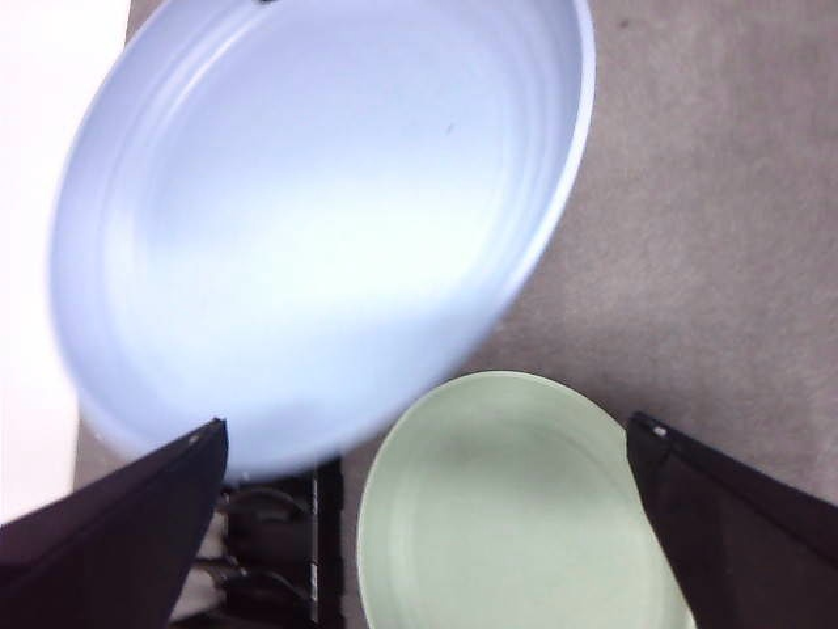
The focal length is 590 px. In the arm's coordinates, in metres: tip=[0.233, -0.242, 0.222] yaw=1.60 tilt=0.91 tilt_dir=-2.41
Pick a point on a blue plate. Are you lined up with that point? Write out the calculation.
Blue plate: pixel (316, 223)
Going straight down, the gripper lands at: (707, 466)
Error right in the image ≈ -0.077 m
Error up in the image ≈ 0.085 m
Image right, in the arm's axes = (cos(yaw), sin(yaw)) = (cos(1.60), sin(1.60)) = (-0.029, 1.000)
Image up, in the arm's axes = (-sin(yaw), cos(yaw)) = (-1.000, -0.029)
Move = error right · image right + error up · image up = -0.077 · (-0.029, 1.000) + 0.085 · (-1.000, -0.029) = (-0.083, -0.079) m
Target = tip + move = (0.233, -0.242) + (-0.083, -0.079) = (0.150, -0.321) m
Length of the move = √((-0.083)² + (-0.079)²) = 0.115 m
Lined up (within 0.02 m)? 0.115 ≥ 0.02, so no
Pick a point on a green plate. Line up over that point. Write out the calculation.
Green plate: pixel (511, 513)
Going straight down, the gripper lands at: (707, 466)
Error right in the image ≈ -0.107 m
Error up in the image ≈ -0.023 m
Image right, in the arm's axes = (cos(yaw), sin(yaw)) = (cos(1.60), sin(1.60)) = (-0.029, 1.000)
Image up, in the arm's axes = (-sin(yaw), cos(yaw)) = (-1.000, -0.029)
Move = error right · image right + error up · image up = -0.107 · (-0.029, 1.000) + (-0.023) · (-1.000, -0.029) = (0.026, -0.106) m
Target = tip + move = (0.233, -0.242) + (0.026, -0.106) = (0.259, -0.348) m
Length of the move = √(0.026² + (-0.106)²) = 0.109 m
Already lined up (within 0.02 m)? 0.109 ≥ 0.02, so no
